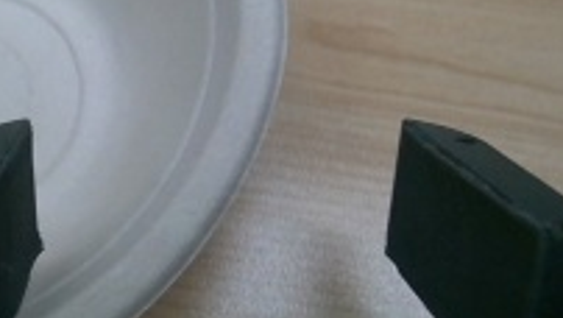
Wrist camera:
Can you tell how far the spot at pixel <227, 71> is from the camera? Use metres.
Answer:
0.101 metres.
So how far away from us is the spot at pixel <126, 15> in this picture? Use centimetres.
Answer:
13.6 centimetres.
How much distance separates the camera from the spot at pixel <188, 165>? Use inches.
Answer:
3.7 inches.
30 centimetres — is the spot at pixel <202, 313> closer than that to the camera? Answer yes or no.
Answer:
Yes.
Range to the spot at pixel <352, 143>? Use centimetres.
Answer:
14.2 centimetres.
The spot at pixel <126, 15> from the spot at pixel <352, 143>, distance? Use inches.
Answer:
2.3 inches.
